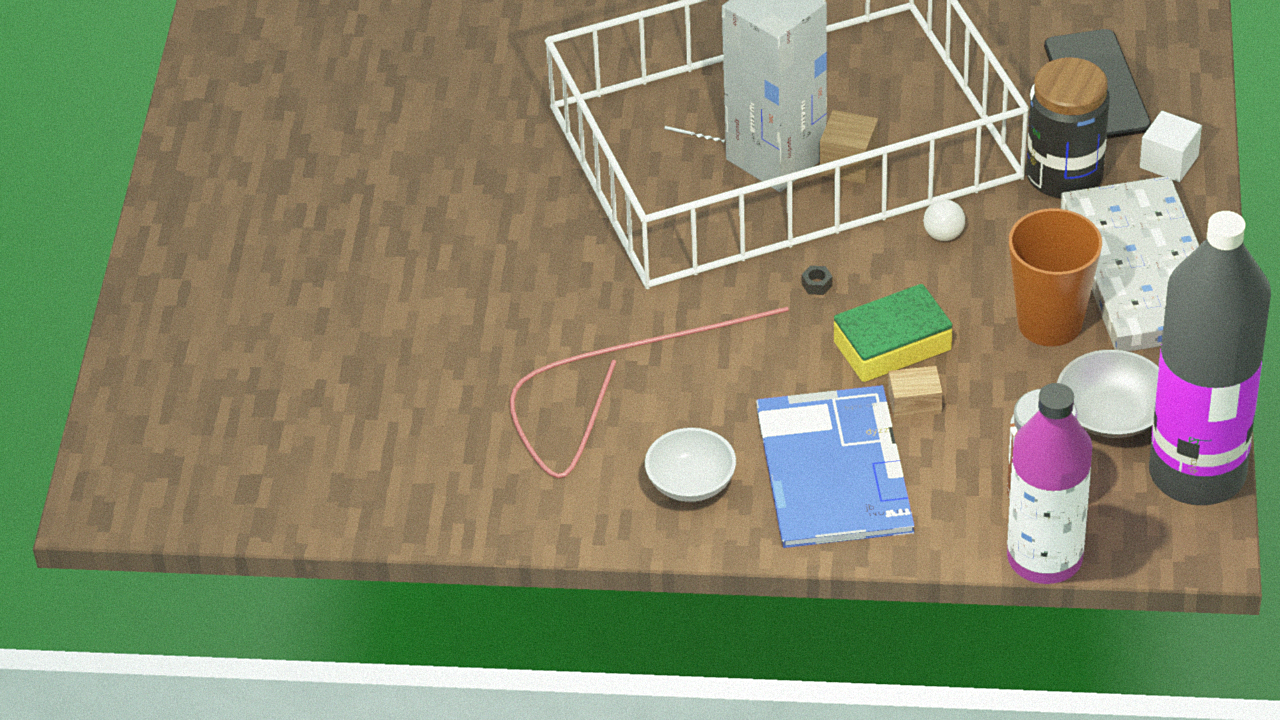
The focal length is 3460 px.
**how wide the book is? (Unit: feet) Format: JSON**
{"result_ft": 0.4}

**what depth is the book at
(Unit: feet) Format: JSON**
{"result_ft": 10.3}

